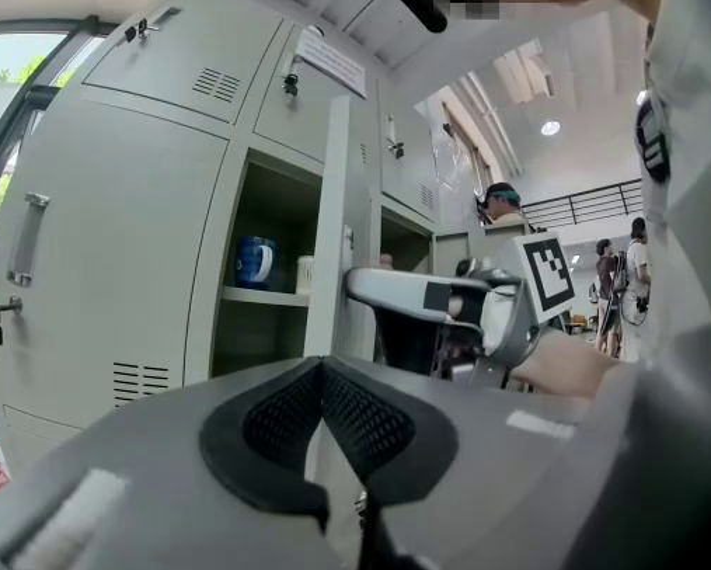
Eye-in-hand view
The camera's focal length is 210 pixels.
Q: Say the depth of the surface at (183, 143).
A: 18.2 cm
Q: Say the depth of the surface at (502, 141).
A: 398.2 cm
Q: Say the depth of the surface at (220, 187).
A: 22.4 cm
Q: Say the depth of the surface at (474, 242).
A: 53.2 cm
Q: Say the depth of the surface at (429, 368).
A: 19.4 cm
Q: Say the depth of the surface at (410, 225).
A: 54.8 cm
